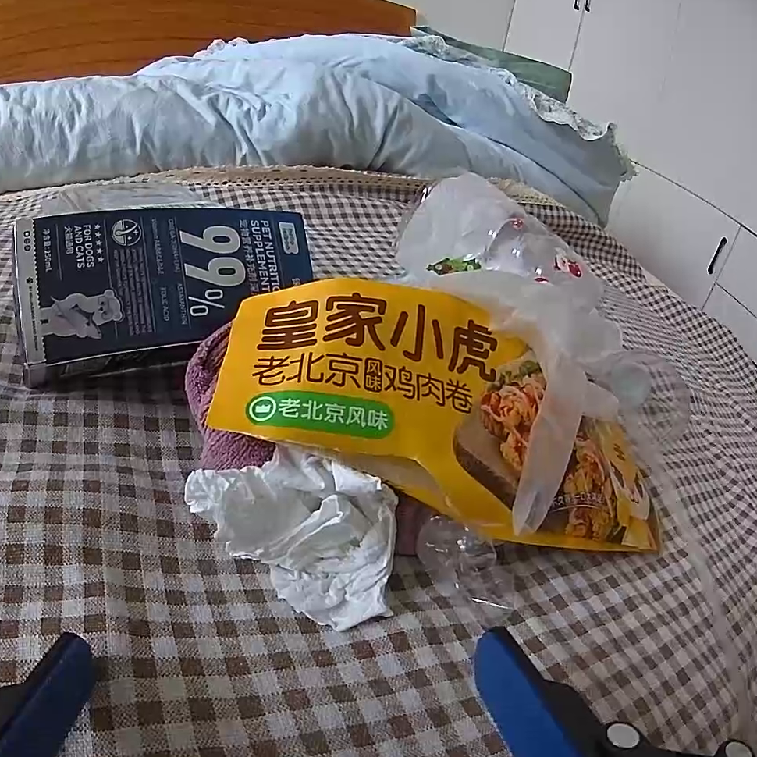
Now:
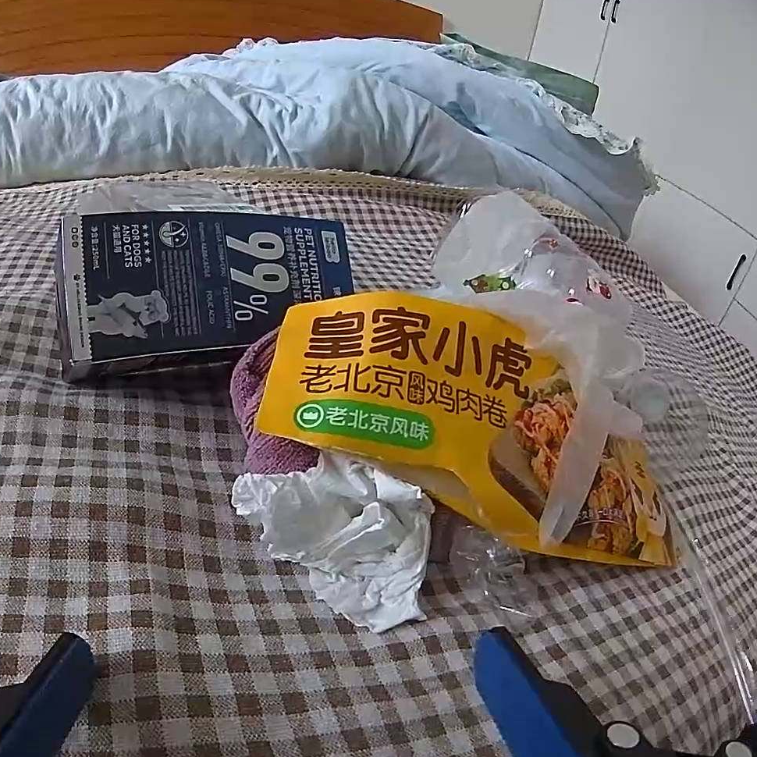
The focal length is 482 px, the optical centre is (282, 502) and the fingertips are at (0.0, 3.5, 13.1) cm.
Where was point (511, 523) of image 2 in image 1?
[481, 511]
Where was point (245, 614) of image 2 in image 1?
[202, 616]
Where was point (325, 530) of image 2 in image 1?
[284, 526]
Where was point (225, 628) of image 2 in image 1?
[180, 631]
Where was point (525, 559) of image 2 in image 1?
[498, 548]
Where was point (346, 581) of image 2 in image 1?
[308, 578]
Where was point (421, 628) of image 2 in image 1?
[387, 625]
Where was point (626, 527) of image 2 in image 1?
[606, 511]
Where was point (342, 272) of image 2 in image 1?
[302, 263]
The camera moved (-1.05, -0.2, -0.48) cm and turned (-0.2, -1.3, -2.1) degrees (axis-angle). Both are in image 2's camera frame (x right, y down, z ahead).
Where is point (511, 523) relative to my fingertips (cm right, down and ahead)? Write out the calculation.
Same point in image 1: (481, 511)
Lens distortion: too large to triangulate
Estimated depth ≈ 15.1 cm
Right of the camera ≈ 7.8 cm
Down from the camera ≈ 0.7 cm
Offset = (right, down, depth) - fingertips = (7.8, 0.7, 15.1) - (0.0, 3.5, 13.1) = (7.8, -2.8, 2.0) cm
If I closed now, would that point be between the fingertips? no
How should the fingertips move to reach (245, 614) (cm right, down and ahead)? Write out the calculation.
Same point in image 1: (202, 616)
Lens distortion: small
Corrected for the turn = (202, 616) rotated by (0.2, 1.3, 2.1) degrees = (209, 611)
Shift in x = 209 - 245 = -36 px
Pixels from centre = 209 - 282 = -73 px
Depth = (focal length × move right - pixels from centre × move ahead) / shift = (482 × (-1.05) - (-73) × (-0.48)) / (-36) = (-506.1 - 35.04) / (-36) = -541.14 / (-36) = 15.0 cm
Right of the camera = (x - centre x) × depth / focal length = (245 - 282) × 15.0 / 482 = -1.2 cm
Down from the camera = (y - centre y) × depth / focal length = (614 - 502) × 15.0 / 482 = 3.5 cm
Offset = (right, down, depth) - fingertips = (-1.2, 3.5, 15.0) - (0.0, 3.5, 13.1) = (-1.2, 0.0, 1.9) cm
If I closed now, would that point be between the fingertips? no
